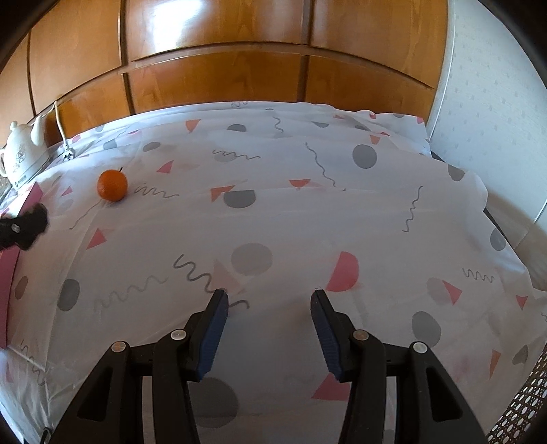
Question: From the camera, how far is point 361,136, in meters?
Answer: 0.298 m, roughly.

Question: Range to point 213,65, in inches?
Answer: Approximately 12.0 in.

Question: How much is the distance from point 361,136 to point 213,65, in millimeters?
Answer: Roughly 319 mm in a straight line.

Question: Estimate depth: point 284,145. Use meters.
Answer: About 0.252 m from the camera.

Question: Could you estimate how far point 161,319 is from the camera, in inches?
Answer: Its depth is about 4.5 in.

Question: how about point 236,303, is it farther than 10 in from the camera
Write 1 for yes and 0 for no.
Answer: 0

